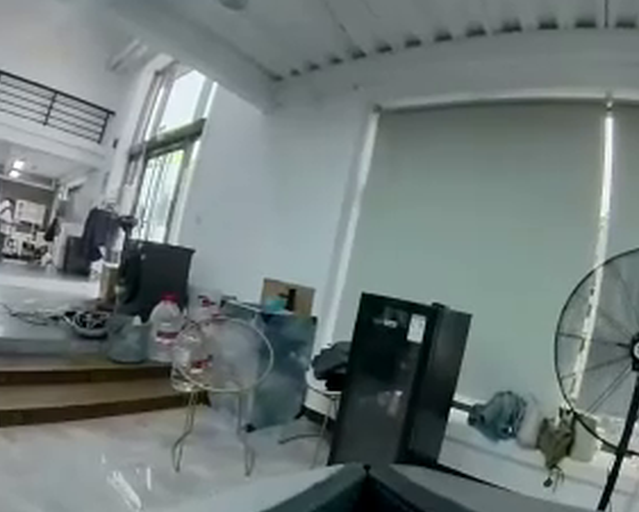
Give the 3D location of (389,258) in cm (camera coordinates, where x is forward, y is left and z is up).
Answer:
(261.6, -54.1, -1.2)

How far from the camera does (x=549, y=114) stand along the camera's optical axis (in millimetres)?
2036

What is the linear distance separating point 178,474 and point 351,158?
2.502 metres

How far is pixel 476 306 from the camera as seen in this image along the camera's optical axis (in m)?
2.131

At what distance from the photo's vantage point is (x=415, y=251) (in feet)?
8.176

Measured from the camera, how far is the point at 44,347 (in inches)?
87.07

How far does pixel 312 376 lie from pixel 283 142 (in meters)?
2.280

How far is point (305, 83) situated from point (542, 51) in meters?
2.093

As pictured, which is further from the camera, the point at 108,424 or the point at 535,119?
the point at 535,119

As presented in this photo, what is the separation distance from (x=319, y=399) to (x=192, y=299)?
186.2 centimetres

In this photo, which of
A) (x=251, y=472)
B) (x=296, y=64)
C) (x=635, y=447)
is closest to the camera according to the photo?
(x=635, y=447)

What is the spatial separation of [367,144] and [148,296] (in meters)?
2.409

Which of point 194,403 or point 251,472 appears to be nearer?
point 251,472

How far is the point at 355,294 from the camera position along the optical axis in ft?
8.986

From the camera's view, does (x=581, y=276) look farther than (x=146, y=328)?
No

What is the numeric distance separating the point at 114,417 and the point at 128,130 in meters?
6.161

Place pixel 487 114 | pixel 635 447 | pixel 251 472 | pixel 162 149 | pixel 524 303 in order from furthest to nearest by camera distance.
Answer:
1. pixel 162 149
2. pixel 487 114
3. pixel 524 303
4. pixel 251 472
5. pixel 635 447

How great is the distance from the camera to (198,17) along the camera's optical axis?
258.7cm

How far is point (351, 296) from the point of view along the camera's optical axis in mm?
2761

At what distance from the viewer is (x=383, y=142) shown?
9.411 feet

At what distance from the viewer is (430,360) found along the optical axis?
1.286 meters

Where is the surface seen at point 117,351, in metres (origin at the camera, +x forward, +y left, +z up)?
(2.444, 1.587, -0.704)

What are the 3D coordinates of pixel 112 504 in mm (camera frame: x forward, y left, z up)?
(1165, 933, -1037)
